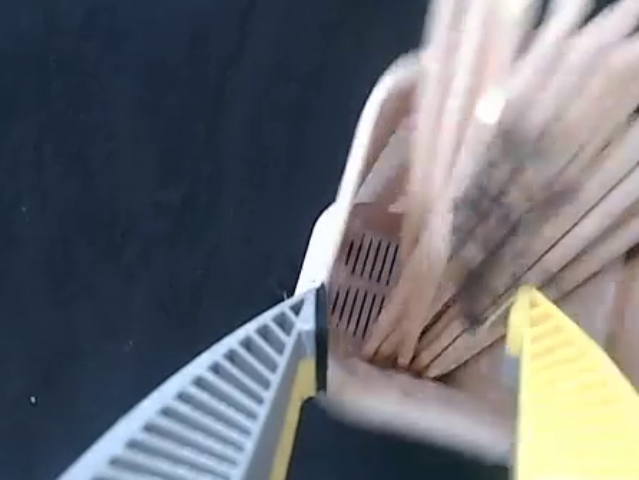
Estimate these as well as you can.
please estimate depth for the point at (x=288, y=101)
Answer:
11.9 inches.
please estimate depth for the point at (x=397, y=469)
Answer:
11.6 inches.
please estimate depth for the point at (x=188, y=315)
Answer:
11.6 inches.
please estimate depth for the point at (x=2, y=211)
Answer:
11.5 inches.
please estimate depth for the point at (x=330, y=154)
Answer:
11.9 inches.
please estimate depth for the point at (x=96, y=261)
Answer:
11.6 inches.
